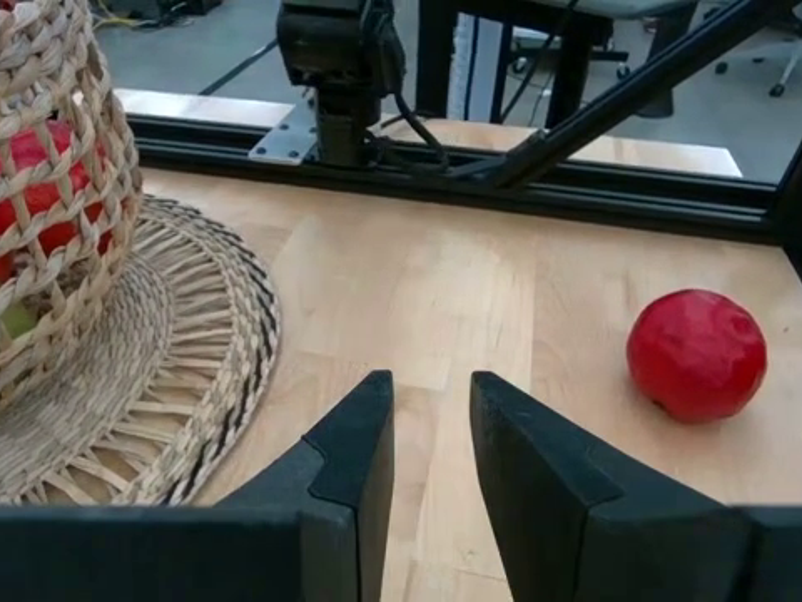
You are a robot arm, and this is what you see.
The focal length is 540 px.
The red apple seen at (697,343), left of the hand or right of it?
Right, I think.

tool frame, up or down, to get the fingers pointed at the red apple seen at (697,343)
It's down.

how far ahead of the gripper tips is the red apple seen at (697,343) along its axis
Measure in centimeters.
Around 14.5 centimeters forward.

